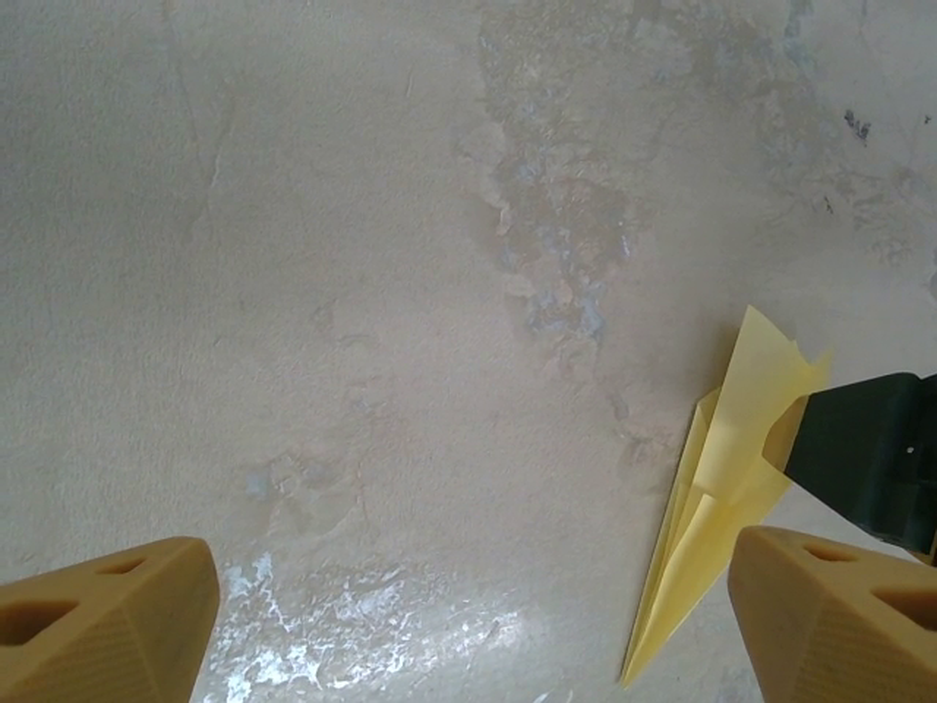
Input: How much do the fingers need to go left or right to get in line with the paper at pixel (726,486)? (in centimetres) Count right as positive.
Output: +13.5
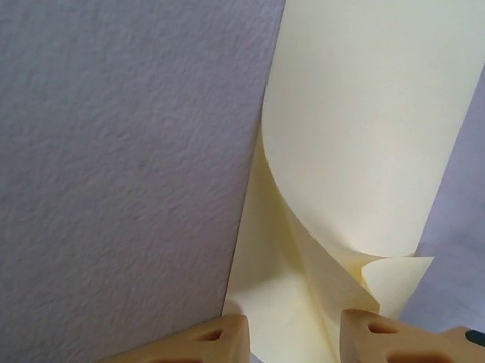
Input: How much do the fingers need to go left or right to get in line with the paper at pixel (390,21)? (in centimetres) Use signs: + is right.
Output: +2.3
